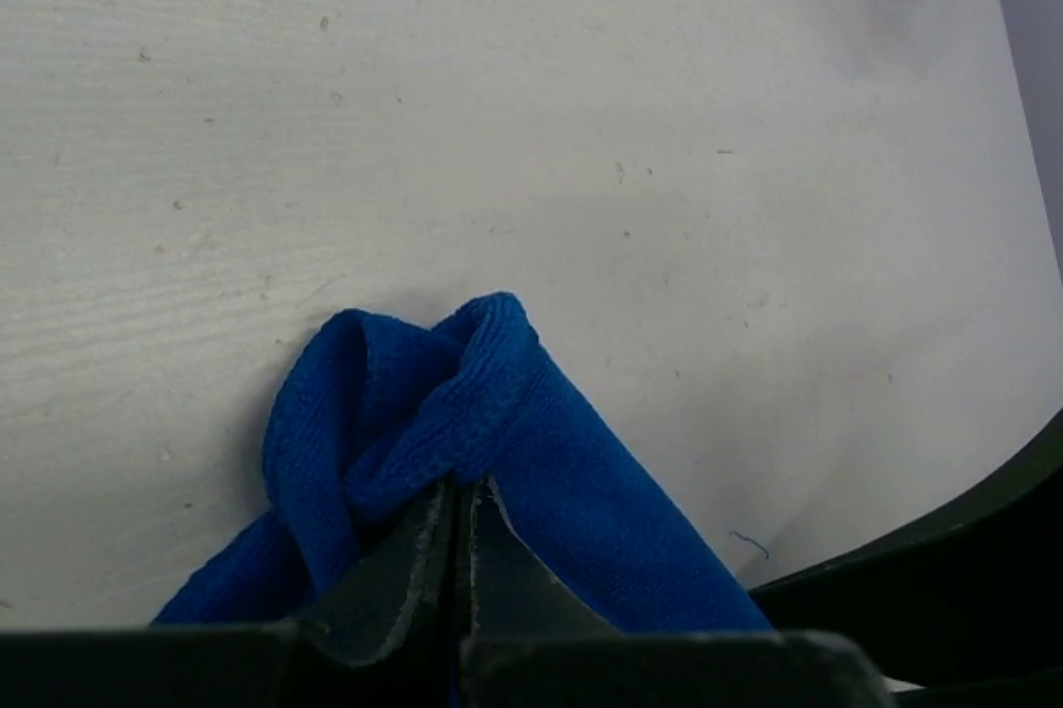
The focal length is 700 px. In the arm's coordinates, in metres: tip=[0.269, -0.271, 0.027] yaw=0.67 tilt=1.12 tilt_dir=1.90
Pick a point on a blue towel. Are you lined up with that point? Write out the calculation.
Blue towel: pixel (391, 407)
Where the gripper would land if lowered vertically: (417, 488)
Offset right in the image ≈ -0.012 m
Offset up in the image ≈ 0.017 m
Image right, in the arm's axes = (cos(yaw), sin(yaw)) = (cos(0.67), sin(0.67)) = (0.784, 0.621)
Image up, in the arm's axes = (-sin(yaw), cos(yaw)) = (-0.621, 0.784)
Move = offset right × image right + offset up × image up = -0.012 × (0.784, 0.621) + 0.017 × (-0.621, 0.784) = (-0.020, 0.006) m
Target = tip + move = (0.269, -0.271) + (-0.020, 0.006) = (0.249, -0.265) m
Distance to move = √((-0.020)² + 0.006²) = 0.021 m
Lined up (within 0.02 m)? 0.021 ≥ 0.02, so no
